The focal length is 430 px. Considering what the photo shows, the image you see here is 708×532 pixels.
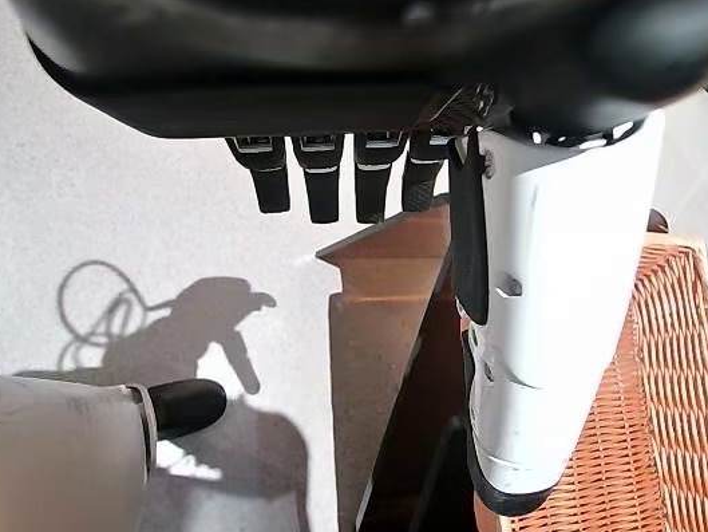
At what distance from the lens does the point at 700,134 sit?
1.213m

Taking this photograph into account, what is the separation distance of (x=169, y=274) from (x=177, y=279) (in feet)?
0.040

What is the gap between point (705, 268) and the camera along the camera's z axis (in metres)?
0.357

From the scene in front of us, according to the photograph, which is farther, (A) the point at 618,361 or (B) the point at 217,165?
(B) the point at 217,165

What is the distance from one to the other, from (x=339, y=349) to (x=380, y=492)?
19.9 cm

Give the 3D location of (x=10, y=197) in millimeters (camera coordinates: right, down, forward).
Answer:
(-419, -83, 514)

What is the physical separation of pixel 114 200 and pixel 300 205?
25.6 cm

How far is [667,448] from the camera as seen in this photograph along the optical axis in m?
0.363

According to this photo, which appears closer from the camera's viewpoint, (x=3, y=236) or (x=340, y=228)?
(x=3, y=236)

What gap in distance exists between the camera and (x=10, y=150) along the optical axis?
52.7 cm

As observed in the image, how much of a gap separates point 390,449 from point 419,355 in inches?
4.79

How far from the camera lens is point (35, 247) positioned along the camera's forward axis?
0.512 meters

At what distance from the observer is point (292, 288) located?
62.6cm

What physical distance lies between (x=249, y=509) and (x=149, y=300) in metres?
0.281

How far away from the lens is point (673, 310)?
0.373 m

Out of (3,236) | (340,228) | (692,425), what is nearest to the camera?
(692,425)

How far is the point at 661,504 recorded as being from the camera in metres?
0.359

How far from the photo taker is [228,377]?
557mm

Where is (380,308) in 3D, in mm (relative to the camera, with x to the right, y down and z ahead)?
(40, 66, 667)

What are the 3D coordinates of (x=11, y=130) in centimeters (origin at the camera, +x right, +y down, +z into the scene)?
(-43.5, -17.2, 53.3)

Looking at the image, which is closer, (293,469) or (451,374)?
(451,374)

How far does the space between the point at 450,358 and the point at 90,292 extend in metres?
0.433

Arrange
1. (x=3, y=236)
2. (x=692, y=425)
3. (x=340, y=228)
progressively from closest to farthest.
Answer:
(x=692, y=425) < (x=3, y=236) < (x=340, y=228)
